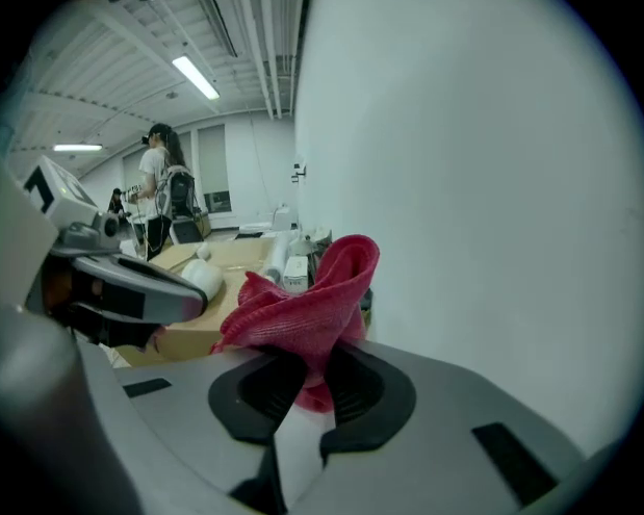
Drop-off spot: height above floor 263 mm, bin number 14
Determine whether the spot at pixel (308,202) or the red cloth at (305,297) is closer to the camera. Answer: red cloth at (305,297)
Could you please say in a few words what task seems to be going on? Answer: Picking up and moving a cloth
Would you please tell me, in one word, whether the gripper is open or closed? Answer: Closed
The spot at pixel (338,319) — depth? [m] No need to be exact. Just the number. Answer: 0.08
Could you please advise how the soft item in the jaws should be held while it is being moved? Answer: Keep a firm pinch on the fabric and move it smoothly so that it doesn't slip or snag.
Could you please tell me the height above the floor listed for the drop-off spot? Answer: 263 mm
